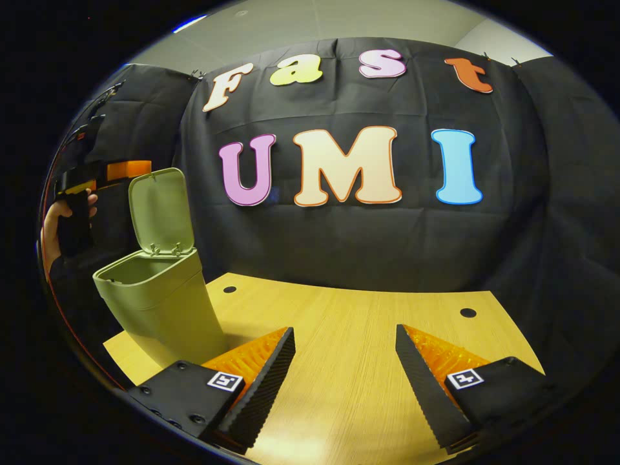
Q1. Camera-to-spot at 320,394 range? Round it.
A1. approximately 0.27 metres

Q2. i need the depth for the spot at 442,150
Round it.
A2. approximately 0.52 metres

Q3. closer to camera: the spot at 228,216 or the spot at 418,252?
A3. the spot at 418,252

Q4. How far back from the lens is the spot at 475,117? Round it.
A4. approximately 0.46 metres

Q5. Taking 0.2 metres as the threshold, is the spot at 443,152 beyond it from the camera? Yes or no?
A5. yes

